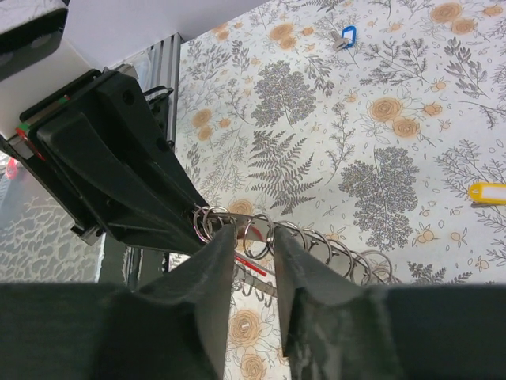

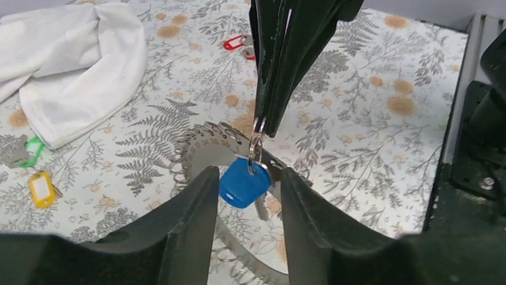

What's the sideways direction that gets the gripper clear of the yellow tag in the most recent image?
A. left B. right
B.
